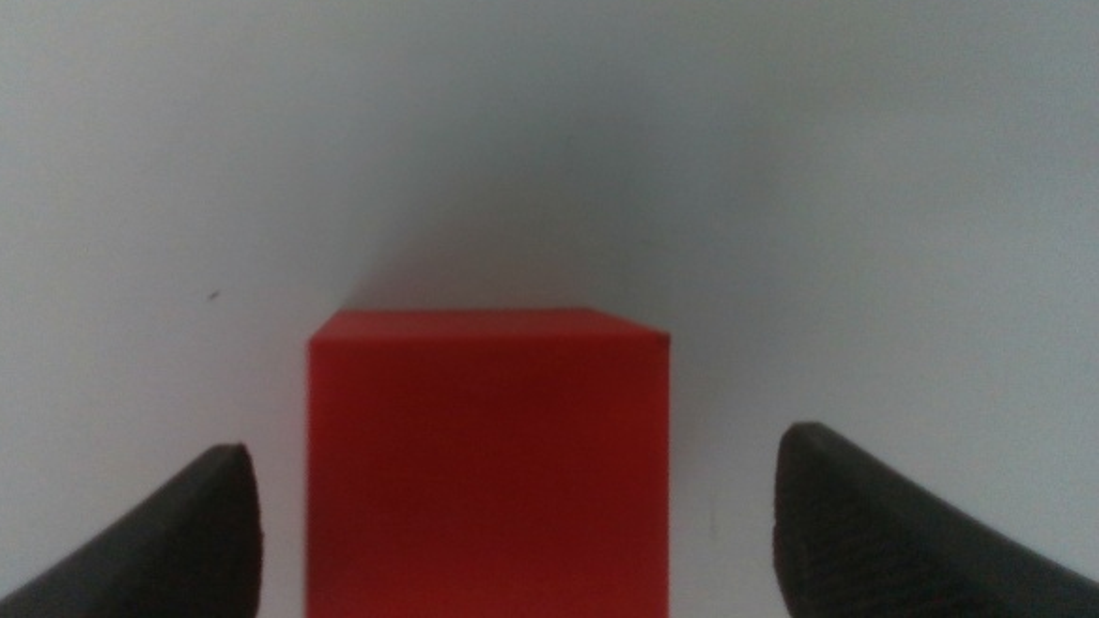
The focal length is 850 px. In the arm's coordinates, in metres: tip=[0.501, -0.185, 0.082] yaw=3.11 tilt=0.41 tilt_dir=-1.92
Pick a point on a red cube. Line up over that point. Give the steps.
Red cube: pixel (487, 459)
Spot straight below the gripper: (532, 486)
Offset right in the picture: about -0.006 m
Offset up in the picture: about 0.004 m
Picture right, in the arm's axes = (cos(yaw), sin(yaw)) = (cos(3.11), sin(3.11)) = (-1.000, 0.032)
Picture up, in the arm's axes = (-sin(yaw), cos(yaw)) = (-0.032, -1.000)
Move = offset right * picture right + offset up * picture up = -0.006 * (-1.000, 0.032) + 0.004 * (-0.032, -1.000) = (0.006, -0.004) m
Target = tip + move = (0.501, -0.185) + (0.006, -0.004) = (0.507, -0.189) m
Distance to move = sqrt(0.006^2 + (-0.004)^2) = 0.007 m
Lined up to begin with (within 0.02 m)? 0.007 < 0.02, so yes
